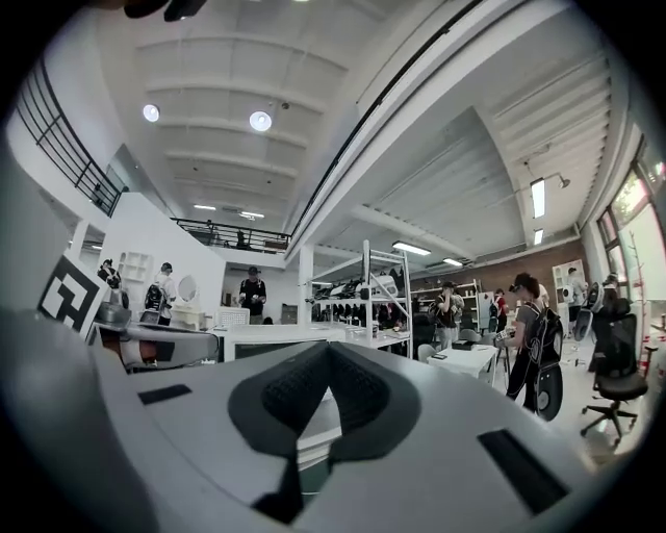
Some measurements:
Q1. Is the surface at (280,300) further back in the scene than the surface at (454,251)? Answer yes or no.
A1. Yes.

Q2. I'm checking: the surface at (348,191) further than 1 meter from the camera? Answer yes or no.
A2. Yes.

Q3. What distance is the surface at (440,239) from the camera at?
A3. 3.1 meters.

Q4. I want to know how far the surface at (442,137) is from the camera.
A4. 1.1 meters.

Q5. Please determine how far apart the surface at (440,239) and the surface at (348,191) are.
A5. 2.7 meters.

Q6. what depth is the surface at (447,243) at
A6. 3.2 meters.

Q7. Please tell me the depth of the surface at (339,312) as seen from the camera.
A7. 2.9 meters.

